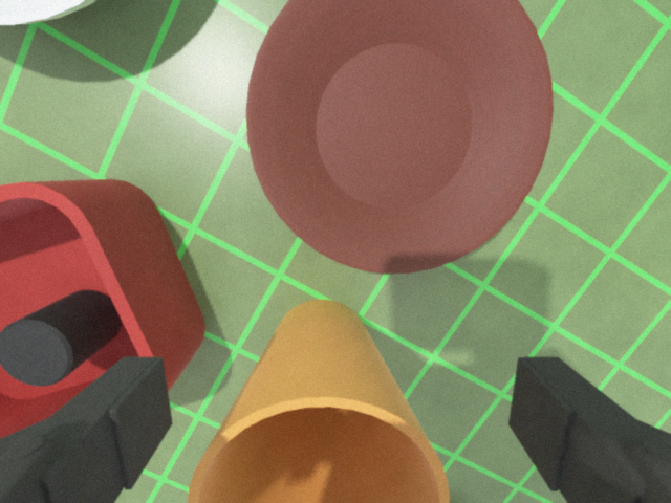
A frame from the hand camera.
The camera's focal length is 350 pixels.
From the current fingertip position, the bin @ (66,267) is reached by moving 146 millimeters left, 5 millimeters up and 94 millimeters forward.
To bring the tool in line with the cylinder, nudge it left.
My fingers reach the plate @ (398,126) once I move 30 millimeters right, 77 millimeters up and 104 millimeters forward.
